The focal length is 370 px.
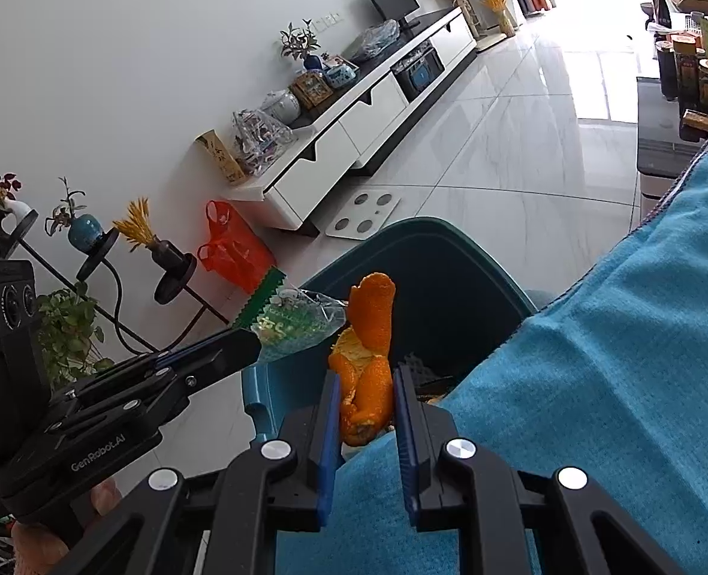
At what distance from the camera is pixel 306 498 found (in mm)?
63

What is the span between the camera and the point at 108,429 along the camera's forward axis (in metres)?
0.117

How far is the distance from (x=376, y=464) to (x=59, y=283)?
1474mm

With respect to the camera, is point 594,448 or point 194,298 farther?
point 194,298

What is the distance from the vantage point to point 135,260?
4.396 feet

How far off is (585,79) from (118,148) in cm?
223.3

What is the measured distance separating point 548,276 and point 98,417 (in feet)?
3.304

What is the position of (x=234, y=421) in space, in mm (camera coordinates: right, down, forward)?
(-422, 469, 1190)

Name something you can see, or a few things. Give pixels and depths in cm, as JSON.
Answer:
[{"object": "bin", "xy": [452, 271], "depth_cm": 25.4}, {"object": "wrapper", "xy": [296, 325], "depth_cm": 16.7}, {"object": "orange peel", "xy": [368, 343], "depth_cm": 11.6}]

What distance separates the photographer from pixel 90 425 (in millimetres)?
116

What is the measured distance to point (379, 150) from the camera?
67.92 inches

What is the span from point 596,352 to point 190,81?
1.780 m

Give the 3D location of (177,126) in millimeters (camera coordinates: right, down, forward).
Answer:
(-785, -709, 1383)

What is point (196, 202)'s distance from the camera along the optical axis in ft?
4.996

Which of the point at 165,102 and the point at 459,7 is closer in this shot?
the point at 165,102

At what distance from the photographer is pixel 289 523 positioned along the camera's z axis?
6.0cm

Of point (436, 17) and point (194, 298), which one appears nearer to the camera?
point (194, 298)

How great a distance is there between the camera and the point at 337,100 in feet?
5.007
